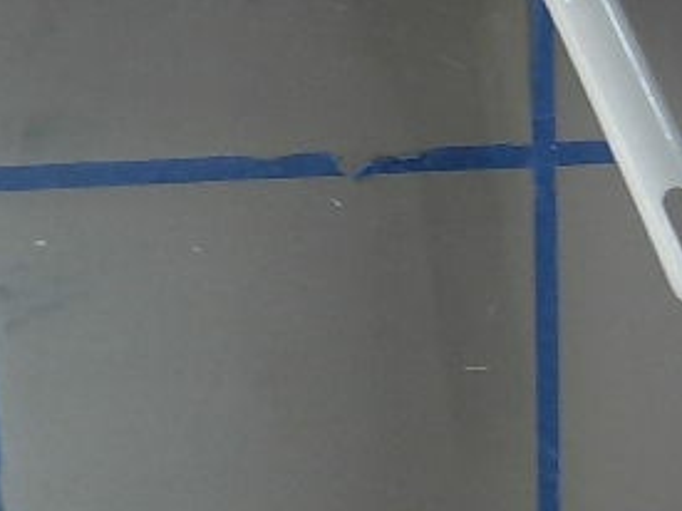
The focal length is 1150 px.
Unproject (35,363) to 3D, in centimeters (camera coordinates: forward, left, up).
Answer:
(49.1, 12.8, -4.6)

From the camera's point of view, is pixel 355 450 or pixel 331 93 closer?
pixel 331 93

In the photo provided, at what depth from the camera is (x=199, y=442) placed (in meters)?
0.498

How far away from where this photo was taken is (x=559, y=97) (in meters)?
0.466

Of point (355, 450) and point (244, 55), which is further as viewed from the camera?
point (355, 450)

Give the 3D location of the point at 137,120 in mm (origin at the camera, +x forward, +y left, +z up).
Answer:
(470, 82, 55)

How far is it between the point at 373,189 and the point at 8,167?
148 millimetres

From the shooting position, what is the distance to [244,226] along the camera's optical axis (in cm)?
47.8

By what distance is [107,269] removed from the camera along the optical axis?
0.482 meters

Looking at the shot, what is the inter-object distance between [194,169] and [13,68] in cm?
8.1

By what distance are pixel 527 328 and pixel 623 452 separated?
2.84 inches

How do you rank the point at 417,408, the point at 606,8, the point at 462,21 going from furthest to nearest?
the point at 417,408 → the point at 462,21 → the point at 606,8

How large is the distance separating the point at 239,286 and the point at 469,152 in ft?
0.365

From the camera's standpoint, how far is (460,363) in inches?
19.29

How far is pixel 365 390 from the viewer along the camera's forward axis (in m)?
0.492

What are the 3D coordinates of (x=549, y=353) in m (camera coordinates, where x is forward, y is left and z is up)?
(0.489, -0.090, -0.042)

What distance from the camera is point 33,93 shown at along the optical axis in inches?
18.40

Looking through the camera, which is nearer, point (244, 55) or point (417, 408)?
point (244, 55)

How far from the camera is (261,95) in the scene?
18.39 inches

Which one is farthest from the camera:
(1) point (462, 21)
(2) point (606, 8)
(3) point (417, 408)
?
(3) point (417, 408)

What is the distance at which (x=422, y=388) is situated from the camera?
1.614 feet

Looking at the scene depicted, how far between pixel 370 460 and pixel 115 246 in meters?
0.142

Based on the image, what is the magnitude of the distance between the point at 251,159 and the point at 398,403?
12.1 cm
